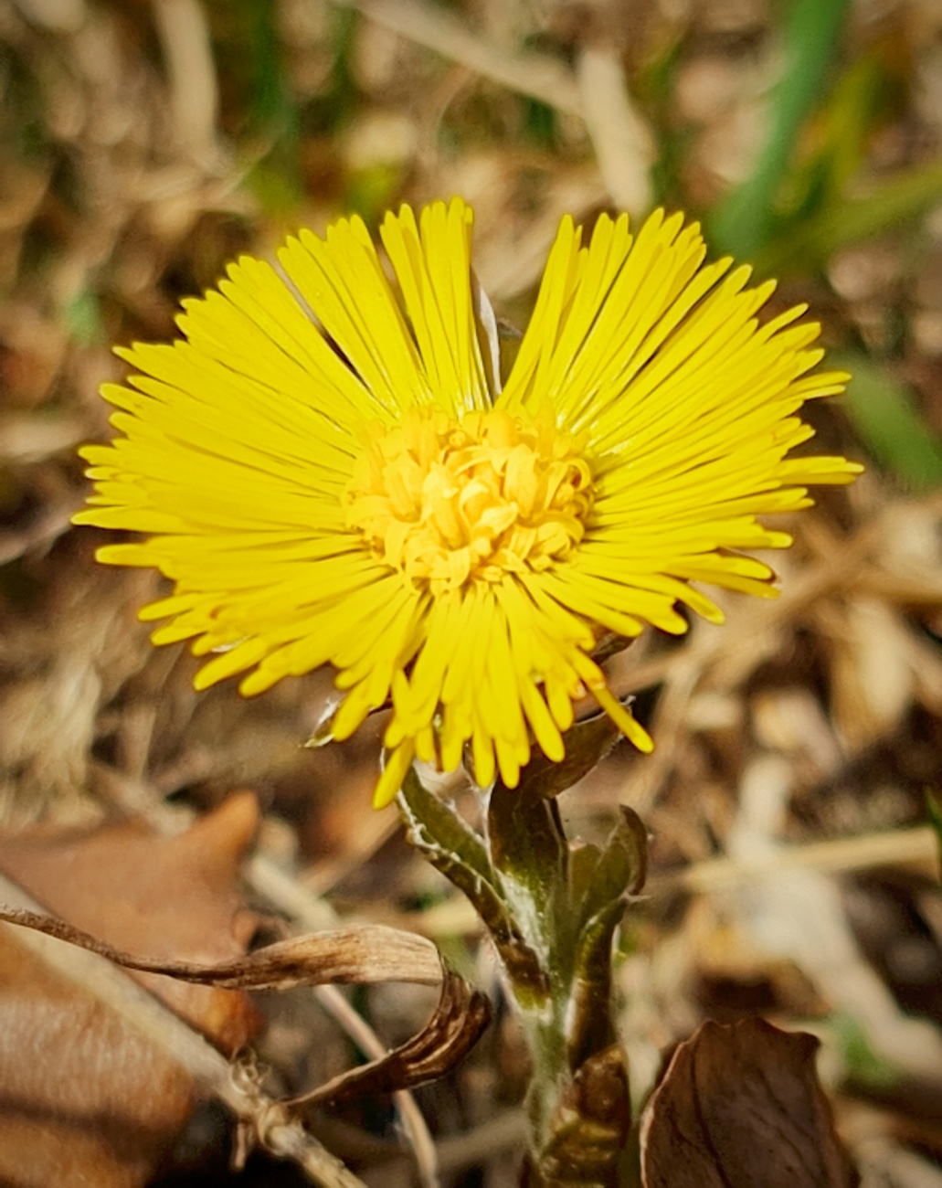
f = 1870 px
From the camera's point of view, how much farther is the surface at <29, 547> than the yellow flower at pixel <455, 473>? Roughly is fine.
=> Approximately 3 cm.
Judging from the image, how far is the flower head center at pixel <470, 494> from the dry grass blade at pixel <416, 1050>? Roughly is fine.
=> 2 cm
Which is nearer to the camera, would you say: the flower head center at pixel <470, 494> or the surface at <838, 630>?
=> The flower head center at pixel <470, 494> is nearer.
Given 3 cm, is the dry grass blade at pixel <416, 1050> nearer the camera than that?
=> No.
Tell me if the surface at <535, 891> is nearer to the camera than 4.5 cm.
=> No.
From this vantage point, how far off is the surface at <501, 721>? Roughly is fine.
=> It's 6 cm away.
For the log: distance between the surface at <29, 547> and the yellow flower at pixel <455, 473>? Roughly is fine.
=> It comes to 4 cm.
